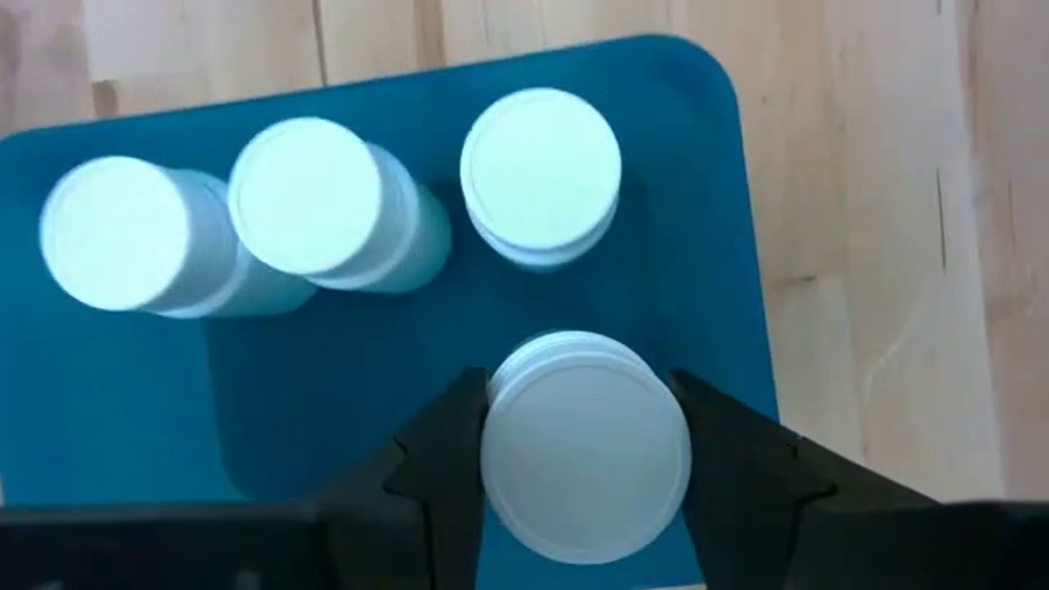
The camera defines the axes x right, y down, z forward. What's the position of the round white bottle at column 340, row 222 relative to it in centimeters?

(-4.2, -1.7, 11.6)

